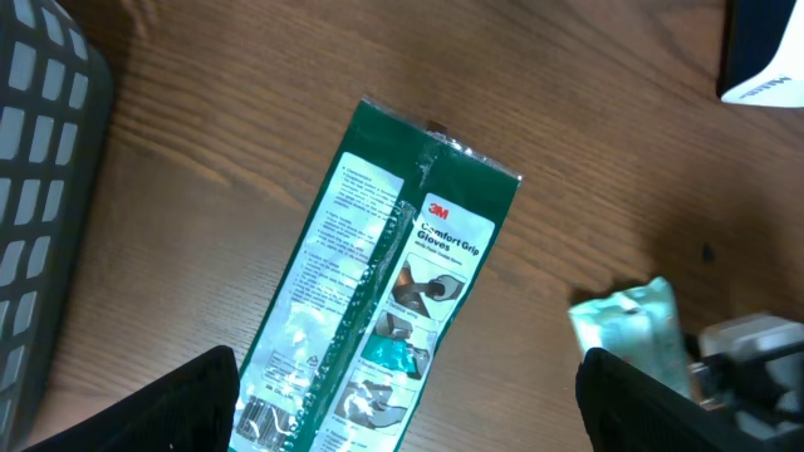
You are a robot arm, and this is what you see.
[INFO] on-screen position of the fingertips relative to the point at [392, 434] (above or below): above
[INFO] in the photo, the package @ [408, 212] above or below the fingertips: above
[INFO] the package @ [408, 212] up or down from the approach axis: down
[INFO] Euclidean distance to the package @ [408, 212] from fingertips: 8.5 inches
